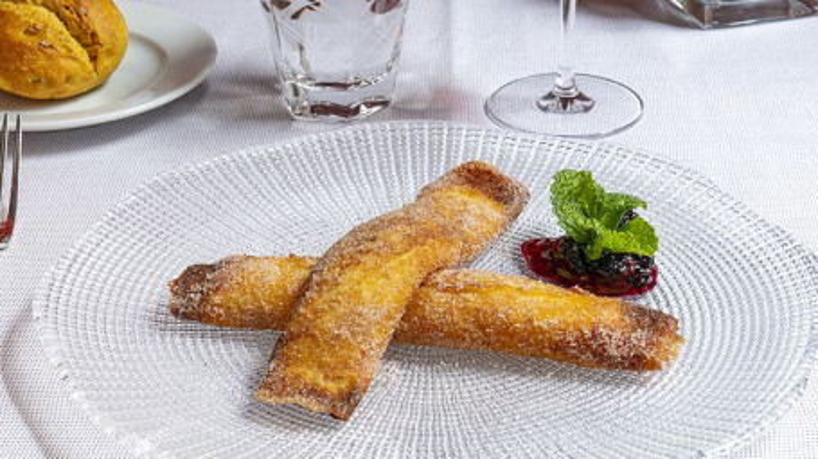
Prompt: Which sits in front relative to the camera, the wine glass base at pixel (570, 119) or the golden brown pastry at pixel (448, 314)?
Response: The nearer one is the golden brown pastry.

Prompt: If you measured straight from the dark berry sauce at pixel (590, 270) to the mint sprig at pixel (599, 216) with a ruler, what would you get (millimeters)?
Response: roughly 22 mm

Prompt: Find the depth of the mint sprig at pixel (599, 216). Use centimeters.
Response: Estimated at 62.0 cm.

